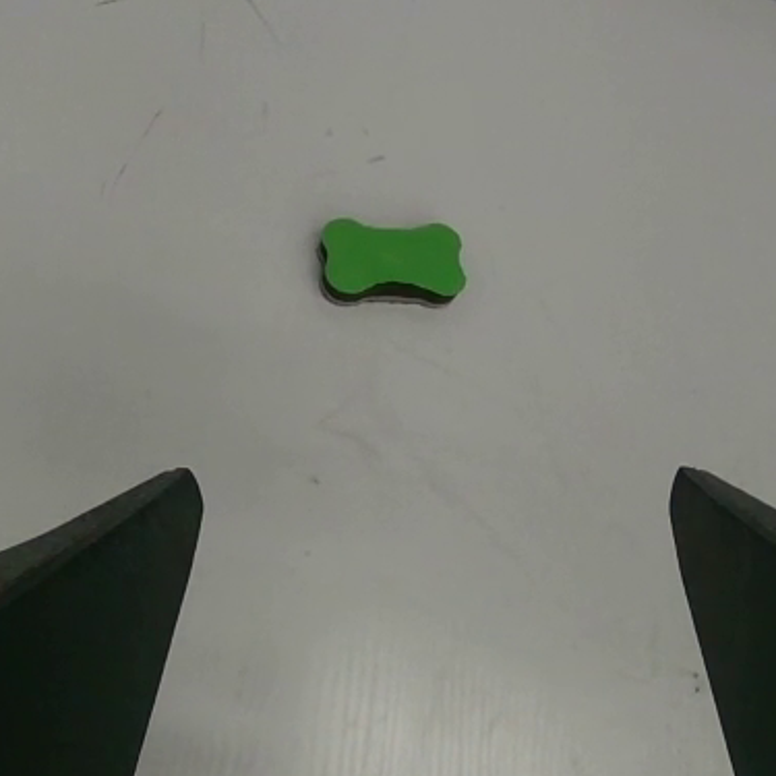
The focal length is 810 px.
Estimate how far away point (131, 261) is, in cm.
37.7
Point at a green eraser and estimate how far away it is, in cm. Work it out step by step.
Location: (369, 261)
Edges: (321, 260), (458, 260)
Size in pixels = 458 - 321 = 137 px
Real size ~ 7.0 cm
Depth = focal length * real size / size in pixels = 810 * 7.0 / 137 = 41.4 cm
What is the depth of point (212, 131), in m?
0.41
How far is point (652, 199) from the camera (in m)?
0.49
